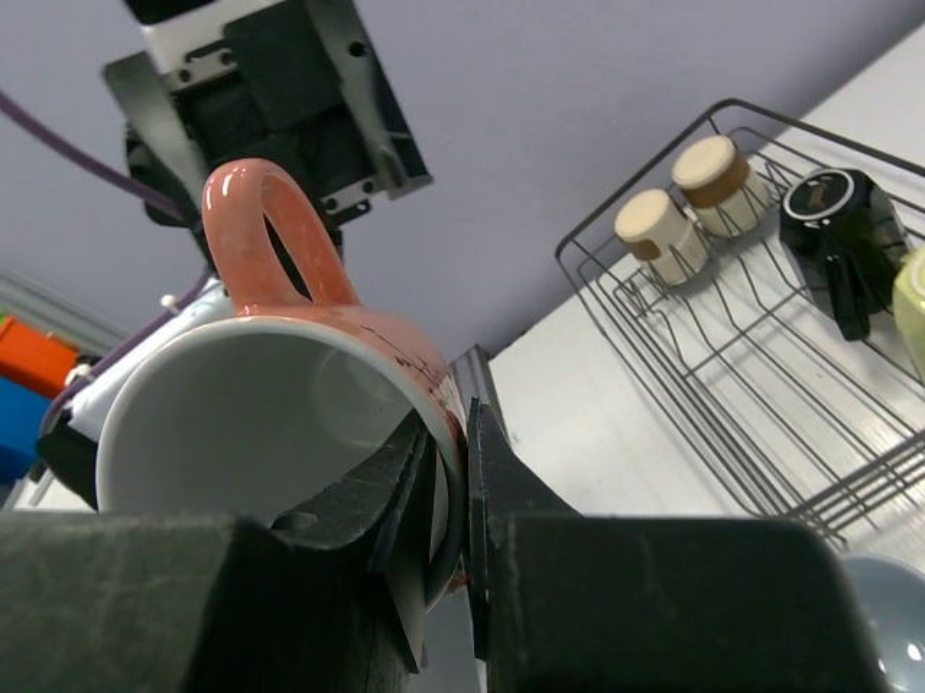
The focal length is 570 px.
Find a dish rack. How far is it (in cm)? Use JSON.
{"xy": [804, 419], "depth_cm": 48.2}
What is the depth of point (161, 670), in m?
0.029
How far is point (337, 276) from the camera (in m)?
0.159
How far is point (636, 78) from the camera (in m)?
0.648
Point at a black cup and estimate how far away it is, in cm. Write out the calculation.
Position in the image: (843, 234)
Edges: (811, 175), (882, 309)
Span in the image = √((882 - 811)² + (309 - 175)²) = 152 px
True span ≈ 12.0 cm
Depth = focal length × true span / span in the image = 570 × 12.0 / 152 = 45.0 cm
